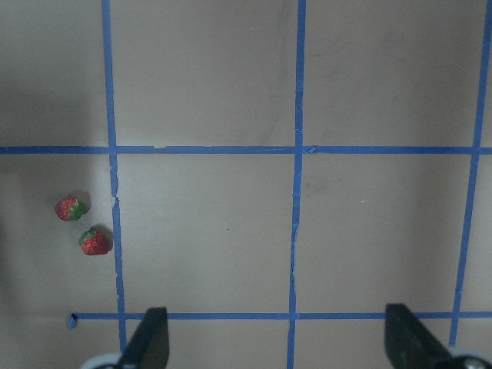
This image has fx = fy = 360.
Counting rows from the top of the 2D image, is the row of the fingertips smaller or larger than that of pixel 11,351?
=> smaller
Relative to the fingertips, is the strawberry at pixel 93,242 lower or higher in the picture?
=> higher
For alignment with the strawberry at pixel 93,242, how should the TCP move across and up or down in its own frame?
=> 214 mm left, 46 mm down
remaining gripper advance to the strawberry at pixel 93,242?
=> about 295 mm
